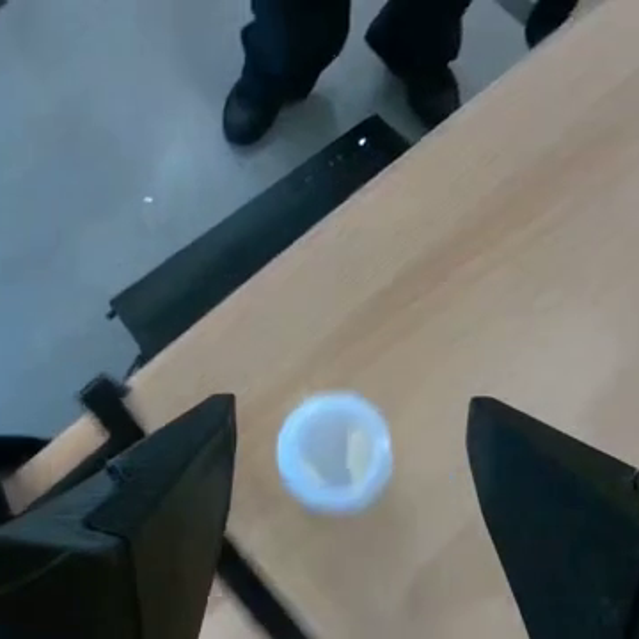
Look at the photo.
How far in front of the tool tip does the white vial sit along the approach axis, ignoring sideways offset in centimeters? Leave out the unit. Answer: 8.4
Shift the hand to face the white vial: how much over and up or down in centimeters? Leave out the unit. Positive means left and down. Answer: [0.2, 5.7]
